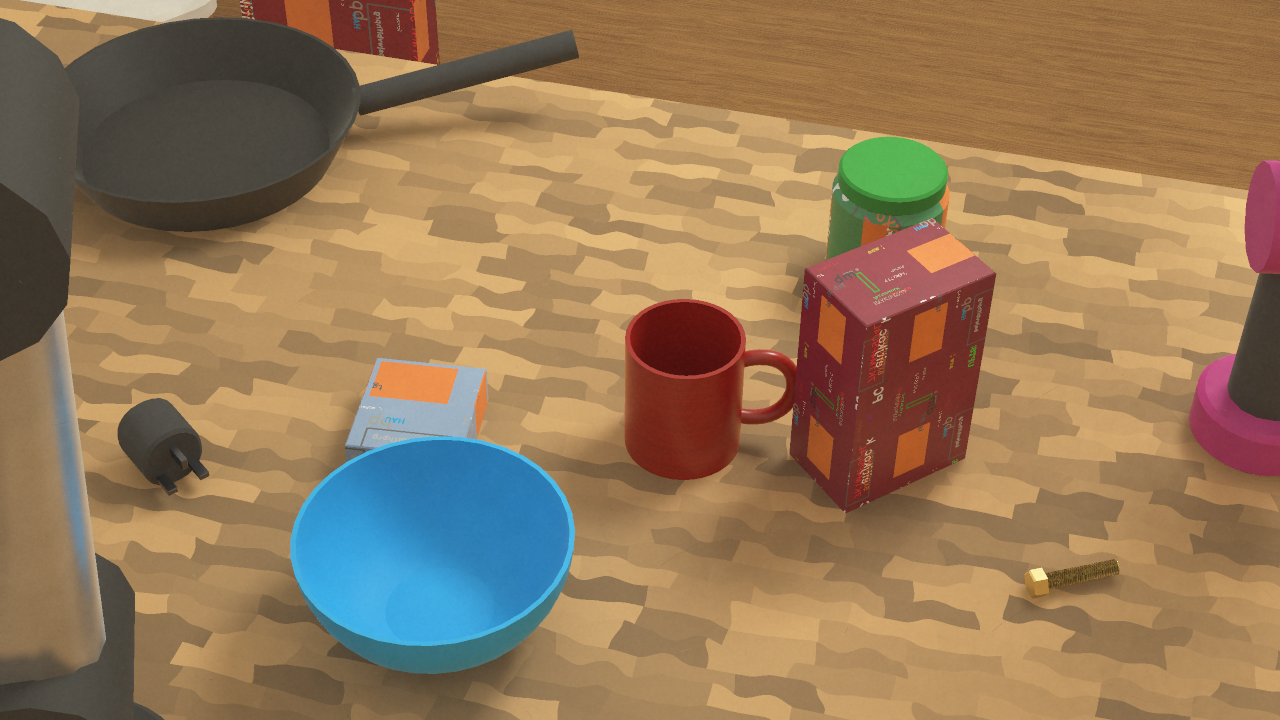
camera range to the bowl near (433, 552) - 1180 mm
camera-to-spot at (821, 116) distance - 2892 mm
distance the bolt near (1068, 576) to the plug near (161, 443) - 556 mm
